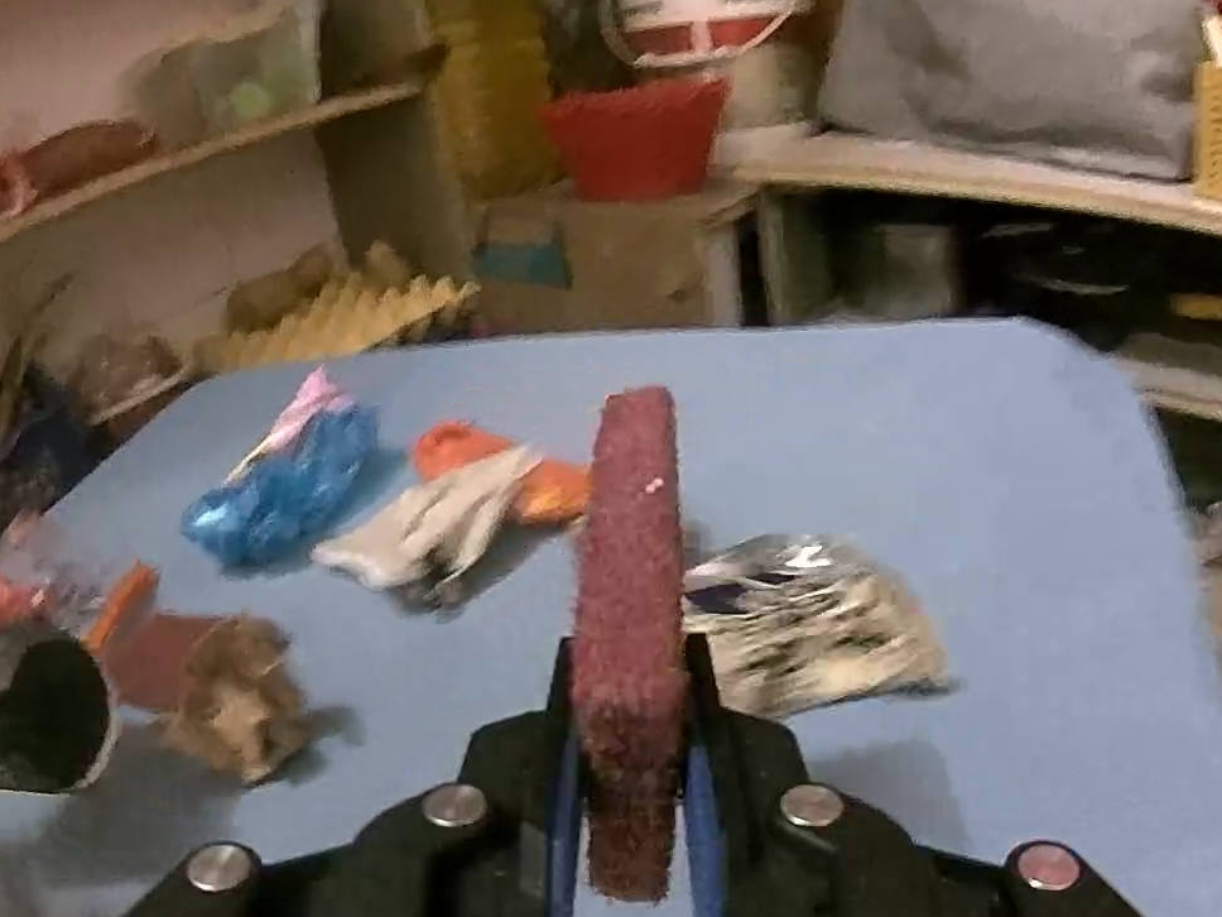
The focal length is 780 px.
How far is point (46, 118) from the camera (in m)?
0.650
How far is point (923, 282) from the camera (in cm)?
83.4
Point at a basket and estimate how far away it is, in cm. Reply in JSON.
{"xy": [635, 140], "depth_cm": 80.7}
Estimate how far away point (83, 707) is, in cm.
20.2
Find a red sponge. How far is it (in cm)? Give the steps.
Location: (628, 682)
Edges: (573, 644), (682, 644)
Apparent size = 682 - 573 = 109 px
Physical size ≈ 1.3 cm
Depth = focal length × physical size / apparent size = 780 × 1.3 / 109 = 9.3 cm
